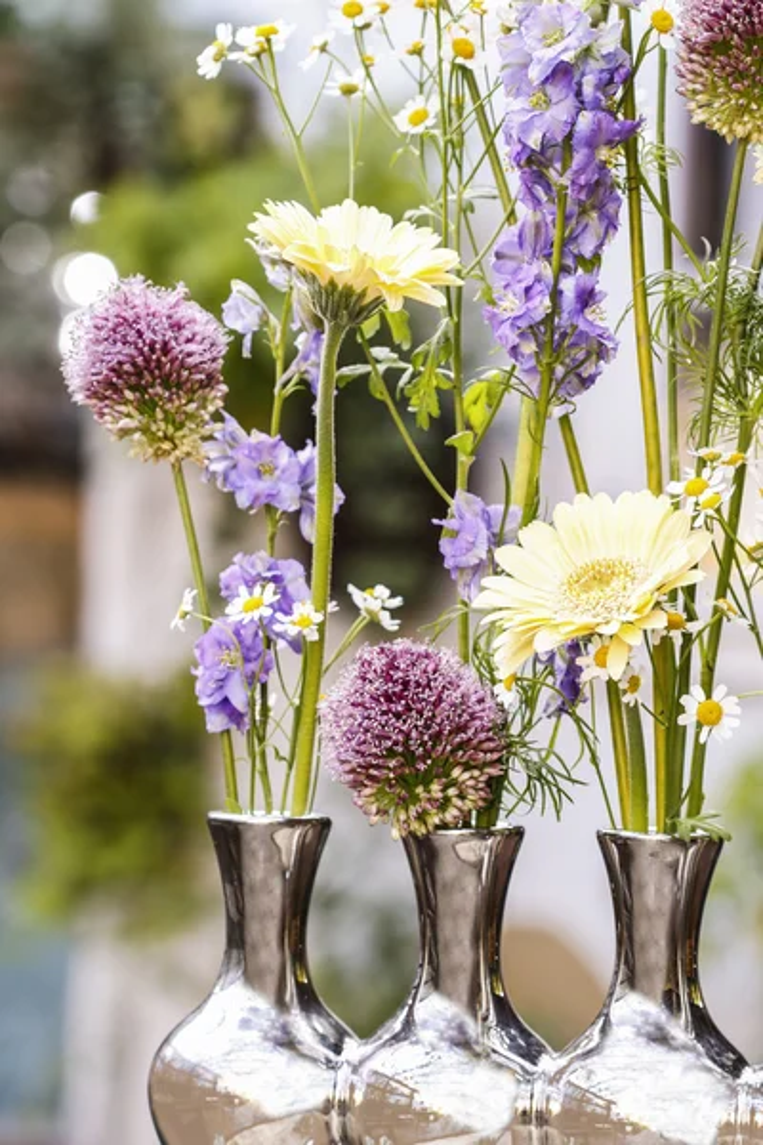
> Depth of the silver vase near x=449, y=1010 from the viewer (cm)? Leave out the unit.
79.7
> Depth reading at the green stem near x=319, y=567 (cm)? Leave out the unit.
82.3
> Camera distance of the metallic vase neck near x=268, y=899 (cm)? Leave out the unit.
82.5
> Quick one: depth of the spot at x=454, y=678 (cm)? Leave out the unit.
78.8
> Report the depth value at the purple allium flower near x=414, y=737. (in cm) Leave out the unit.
77.7
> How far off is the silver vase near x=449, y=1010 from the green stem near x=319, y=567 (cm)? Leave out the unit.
15.2
